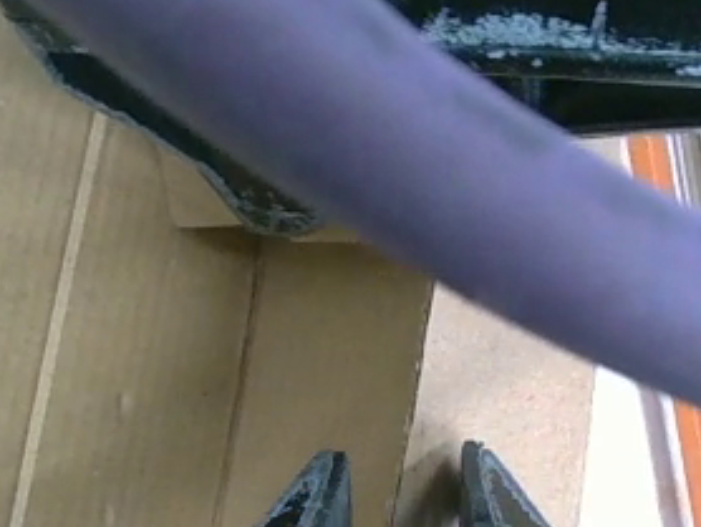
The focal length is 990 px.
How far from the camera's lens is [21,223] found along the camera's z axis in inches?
7.58

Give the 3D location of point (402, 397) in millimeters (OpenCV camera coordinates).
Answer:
(8, 20, 148)

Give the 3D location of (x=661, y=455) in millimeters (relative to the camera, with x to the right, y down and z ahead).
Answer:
(131, 80, 402)

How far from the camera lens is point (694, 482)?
0.381 metres

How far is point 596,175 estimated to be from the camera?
0.187 ft

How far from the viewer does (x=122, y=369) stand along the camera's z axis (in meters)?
0.208

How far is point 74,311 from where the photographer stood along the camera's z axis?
0.200 metres

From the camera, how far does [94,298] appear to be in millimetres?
204

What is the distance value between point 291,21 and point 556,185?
0.057 ft

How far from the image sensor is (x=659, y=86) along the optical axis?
4.44 inches

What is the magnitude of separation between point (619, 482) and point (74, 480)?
0.793 ft

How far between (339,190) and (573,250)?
0.014m

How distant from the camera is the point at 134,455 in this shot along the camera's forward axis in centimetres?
20.9

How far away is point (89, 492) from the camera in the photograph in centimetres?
20.0

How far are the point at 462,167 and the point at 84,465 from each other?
161 millimetres

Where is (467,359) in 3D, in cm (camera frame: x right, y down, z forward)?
(1.9, 1.5, 15.5)
